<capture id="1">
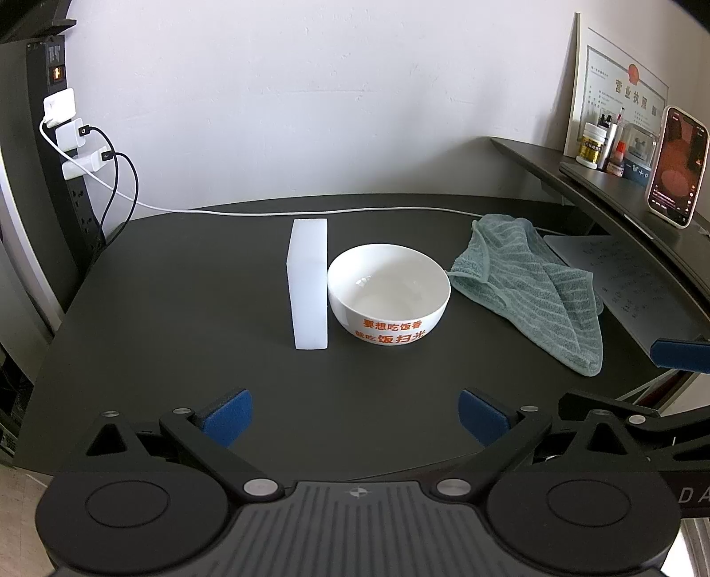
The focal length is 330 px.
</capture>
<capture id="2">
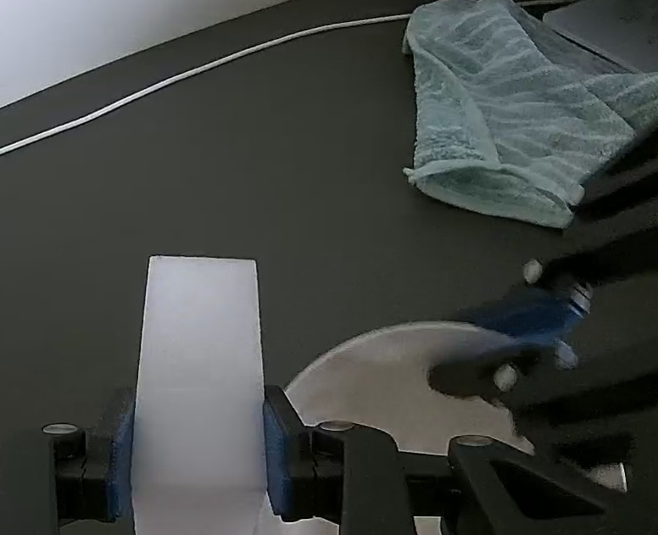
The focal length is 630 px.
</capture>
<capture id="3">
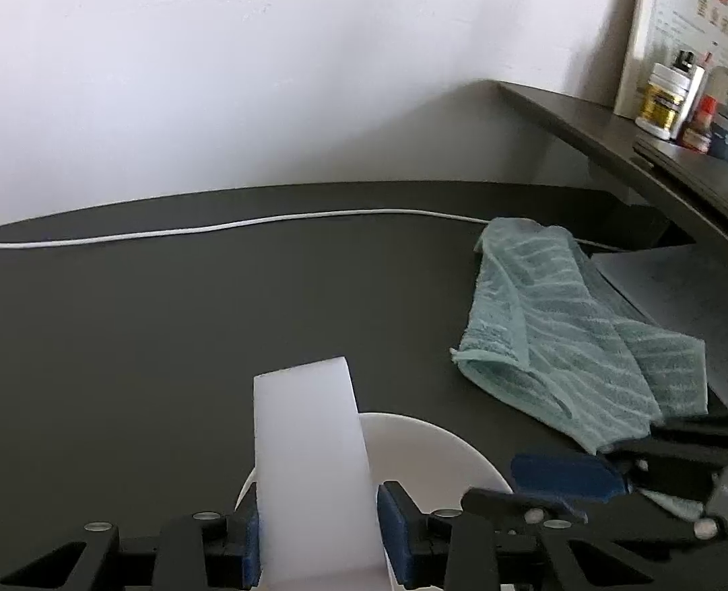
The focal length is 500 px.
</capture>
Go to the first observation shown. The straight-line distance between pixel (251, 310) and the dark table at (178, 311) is 0.092 m.
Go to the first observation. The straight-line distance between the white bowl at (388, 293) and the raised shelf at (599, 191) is 0.318 m.
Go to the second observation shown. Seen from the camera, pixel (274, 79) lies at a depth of 0.439 m.
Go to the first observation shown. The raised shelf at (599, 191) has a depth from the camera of 0.328 m.
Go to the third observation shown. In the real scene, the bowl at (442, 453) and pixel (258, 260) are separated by 0.237 m, point to point.
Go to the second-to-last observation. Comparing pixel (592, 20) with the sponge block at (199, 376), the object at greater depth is pixel (592, 20).
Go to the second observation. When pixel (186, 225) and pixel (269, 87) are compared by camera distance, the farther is pixel (269, 87).
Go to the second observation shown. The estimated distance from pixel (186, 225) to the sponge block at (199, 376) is 0.205 m.
